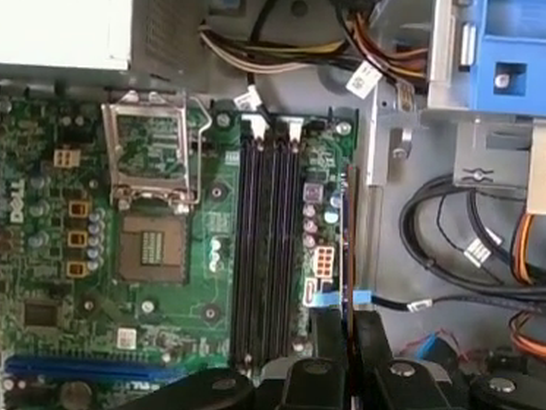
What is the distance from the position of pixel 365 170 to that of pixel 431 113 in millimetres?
146

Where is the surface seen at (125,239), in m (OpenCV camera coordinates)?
(-0.089, 0.020, 0.357)

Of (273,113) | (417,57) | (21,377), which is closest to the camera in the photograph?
(417,57)

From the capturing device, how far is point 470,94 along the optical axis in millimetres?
192

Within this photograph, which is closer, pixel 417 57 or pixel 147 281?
pixel 417 57

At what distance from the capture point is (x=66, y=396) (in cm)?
36.9

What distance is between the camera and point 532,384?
0.11 meters

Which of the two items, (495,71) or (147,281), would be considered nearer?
(495,71)

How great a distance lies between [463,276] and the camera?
36.1 cm

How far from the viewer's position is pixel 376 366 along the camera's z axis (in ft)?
0.41

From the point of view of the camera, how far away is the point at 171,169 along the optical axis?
35.1 cm

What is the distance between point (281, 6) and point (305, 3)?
0.047 ft

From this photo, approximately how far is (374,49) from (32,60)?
0.568ft

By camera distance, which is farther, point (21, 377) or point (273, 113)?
point (21, 377)

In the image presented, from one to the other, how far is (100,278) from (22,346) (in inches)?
2.62

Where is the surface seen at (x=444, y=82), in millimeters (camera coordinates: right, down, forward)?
(59, -42, 194)

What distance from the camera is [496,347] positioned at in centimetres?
35.8

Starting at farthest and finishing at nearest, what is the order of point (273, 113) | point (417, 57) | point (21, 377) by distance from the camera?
point (21, 377) > point (273, 113) > point (417, 57)

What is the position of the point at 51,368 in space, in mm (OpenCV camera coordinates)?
(-134, 99, 364)

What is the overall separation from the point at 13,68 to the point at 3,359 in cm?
22.1

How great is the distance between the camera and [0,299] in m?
0.37

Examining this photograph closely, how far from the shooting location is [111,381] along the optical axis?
14.66 inches
